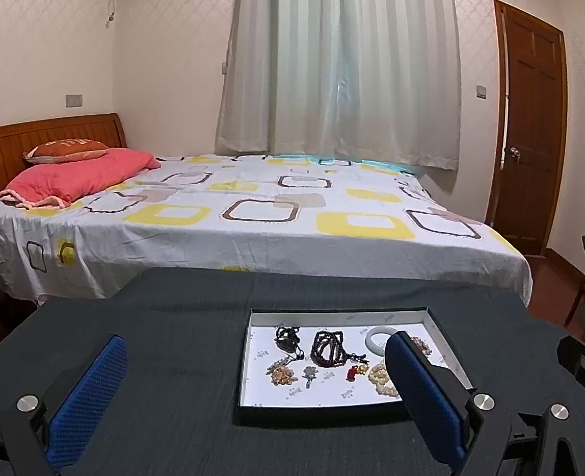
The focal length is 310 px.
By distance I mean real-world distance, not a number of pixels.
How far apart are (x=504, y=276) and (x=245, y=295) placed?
2.255ft

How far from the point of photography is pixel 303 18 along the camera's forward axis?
168.1cm

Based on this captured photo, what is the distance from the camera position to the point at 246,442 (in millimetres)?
306

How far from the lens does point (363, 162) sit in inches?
78.76

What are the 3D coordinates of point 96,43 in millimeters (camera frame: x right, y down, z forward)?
(-1339, -1420, 1593)

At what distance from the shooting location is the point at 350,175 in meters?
1.592

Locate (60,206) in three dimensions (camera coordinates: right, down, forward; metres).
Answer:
(-0.844, -0.123, 0.920)

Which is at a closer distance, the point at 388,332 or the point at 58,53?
the point at 388,332

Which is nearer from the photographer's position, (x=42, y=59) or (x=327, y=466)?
(x=327, y=466)

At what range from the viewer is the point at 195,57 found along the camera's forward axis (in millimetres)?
1872

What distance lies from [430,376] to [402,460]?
12.14 inches

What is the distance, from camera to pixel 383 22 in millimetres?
1651

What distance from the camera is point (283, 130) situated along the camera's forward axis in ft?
6.374

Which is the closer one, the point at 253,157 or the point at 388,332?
the point at 388,332

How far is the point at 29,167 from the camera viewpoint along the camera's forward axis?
3.751 feet

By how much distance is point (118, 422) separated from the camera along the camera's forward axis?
30.0cm

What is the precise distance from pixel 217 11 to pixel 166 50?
0.465 metres

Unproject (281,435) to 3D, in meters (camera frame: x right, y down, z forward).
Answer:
(-0.007, 0.233, 0.320)

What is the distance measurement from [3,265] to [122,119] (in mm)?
1605

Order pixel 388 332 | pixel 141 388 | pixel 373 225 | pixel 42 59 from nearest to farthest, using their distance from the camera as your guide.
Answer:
pixel 141 388 → pixel 388 332 → pixel 373 225 → pixel 42 59

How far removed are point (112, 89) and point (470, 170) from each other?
274.2cm

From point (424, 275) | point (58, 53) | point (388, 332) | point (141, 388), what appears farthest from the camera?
point (58, 53)

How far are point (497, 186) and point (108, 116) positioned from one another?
2935mm
